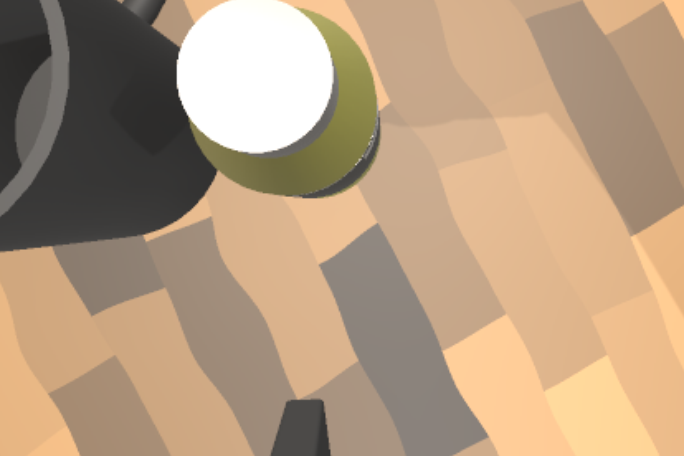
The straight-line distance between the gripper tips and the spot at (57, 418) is 18.8 cm.
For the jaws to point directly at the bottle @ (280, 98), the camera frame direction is up.
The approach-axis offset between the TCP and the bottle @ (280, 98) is 4.9 cm.
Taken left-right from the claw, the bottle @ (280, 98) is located 4.6 cm to the left.
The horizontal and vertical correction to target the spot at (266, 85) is 4.9 cm to the left and 3.8 cm up.
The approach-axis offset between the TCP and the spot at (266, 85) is 5.0 cm.
